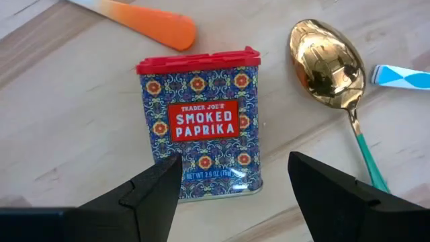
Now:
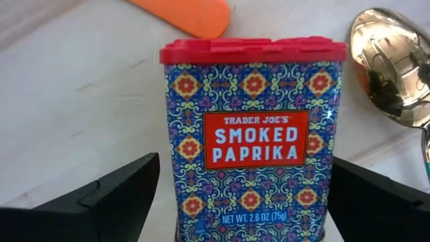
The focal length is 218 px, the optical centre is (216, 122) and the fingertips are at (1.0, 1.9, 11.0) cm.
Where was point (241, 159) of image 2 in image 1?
[195, 134]
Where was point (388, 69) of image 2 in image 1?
[323, 68]
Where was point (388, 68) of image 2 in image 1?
[323, 67]
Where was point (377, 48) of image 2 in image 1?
[316, 52]
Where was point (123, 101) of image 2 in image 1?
[122, 96]
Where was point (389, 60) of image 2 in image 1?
[324, 61]
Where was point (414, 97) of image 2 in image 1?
[342, 86]
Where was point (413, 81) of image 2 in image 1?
[341, 76]
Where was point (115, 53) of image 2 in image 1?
[114, 62]
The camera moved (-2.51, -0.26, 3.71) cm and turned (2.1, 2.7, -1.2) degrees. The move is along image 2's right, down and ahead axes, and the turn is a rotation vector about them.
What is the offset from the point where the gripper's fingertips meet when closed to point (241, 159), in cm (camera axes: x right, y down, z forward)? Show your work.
In image 1: (195, 134)
Lens distortion: small
Without the rotation = (195, 134) rotated by (-2.1, -2.7, 1.2) degrees = (184, 142)
Disparity in x = 184 − 241 = -57 px
Pixels from centre = 184 − 216 = -32 px
Depth = (focal length × move right − pixels from centre × move ahead) ÷ disparity = (218 × (-2.51) − (-32) × 3.71) ÷ (-57) = (-547.18 − (-118.72)) ÷ (-57) = -428.46 ÷ (-57) = 7.5 cm
Right of the camera = (x − centre x) × depth ÷ focal length = (241 − 216) × 7.5 ÷ 218 = 0.9 cm
Down from the camera = (y − centre y) × depth ÷ focal length = (159 − 122) × 7.5 ÷ 218 = 1.3 cm
From the fingertips = (right, down, depth) − fingertips = (0.9, 1.3, 7.5) − (1.0, 1.9, 11.0) = (-0.1, -0.6, -3.5) cm
Would the fingertips close on that exact spot? maybe
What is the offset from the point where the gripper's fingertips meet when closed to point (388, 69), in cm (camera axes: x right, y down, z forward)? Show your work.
In image 1: (323, 68)
Lens distortion: small
Without the rotation = (323, 68) rotated by (-2.1, -2.7, 1.2) degrees = (311, 80)
Disparity in x = 311 − 388 = -77 px
Pixels from centre = 311 − 216 = 95 px
Depth = (focal length × move right − pixels from centre × move ahead) ÷ disparity = (218 × (-2.51) − 95 × 3.71) ÷ (-77) = (-547.18 − 352.45) ÷ (-77) = -899.63 ÷ (-77) = 11.7 cm
Right of the camera = (x − centre x) × depth ÷ focal length = (388 − 216) × 11.7 ÷ 218 = 9.2 cm
Down from the camera = (y − centre y) × depth ÷ focal length = (69 − 122) × 11.7 ÷ 218 = -2.8 cm
From the fingertips = (right, down, depth) − fingertips = (9.2, -2.8, 11.7) − (1.0, 1.9, 11.0) = (8.2, -4.7, 0.7) cm
Would the fingertips close on that exact spot? no
